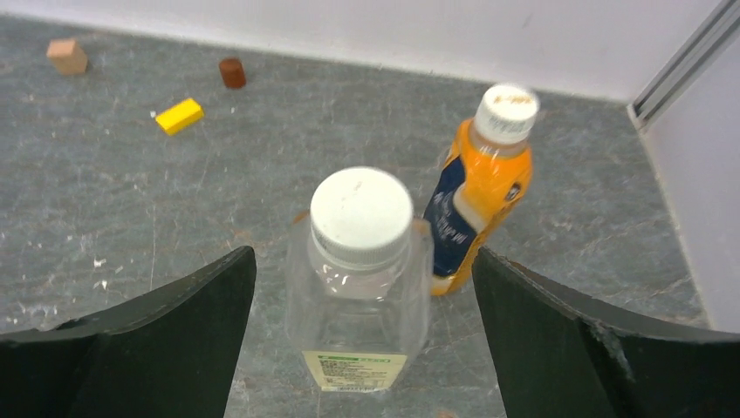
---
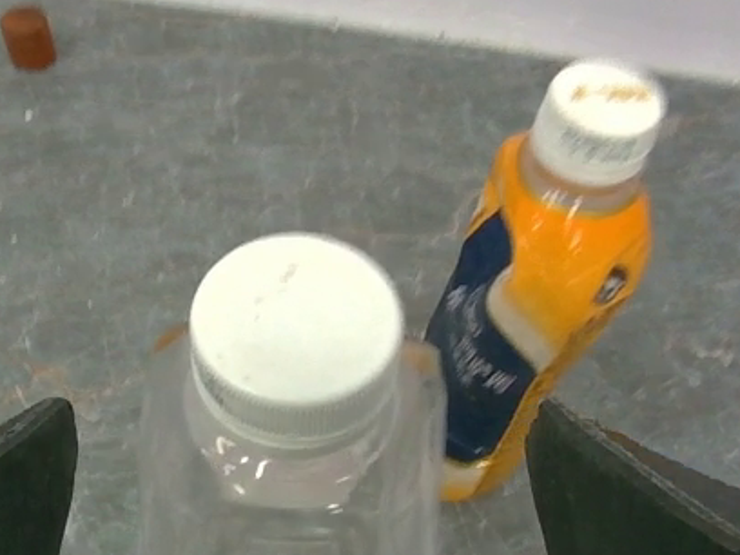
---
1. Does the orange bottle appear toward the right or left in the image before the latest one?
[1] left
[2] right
[2] right
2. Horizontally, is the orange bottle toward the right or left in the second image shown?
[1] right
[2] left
[1] right
